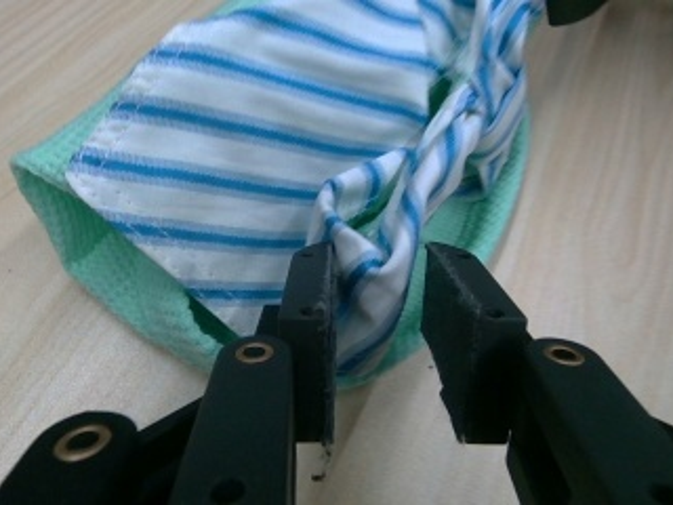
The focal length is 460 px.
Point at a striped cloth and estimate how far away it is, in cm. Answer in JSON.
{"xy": [312, 116], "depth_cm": 11.5}
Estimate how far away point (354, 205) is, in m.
0.11
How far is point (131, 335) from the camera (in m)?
0.13
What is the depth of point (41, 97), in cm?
16.0
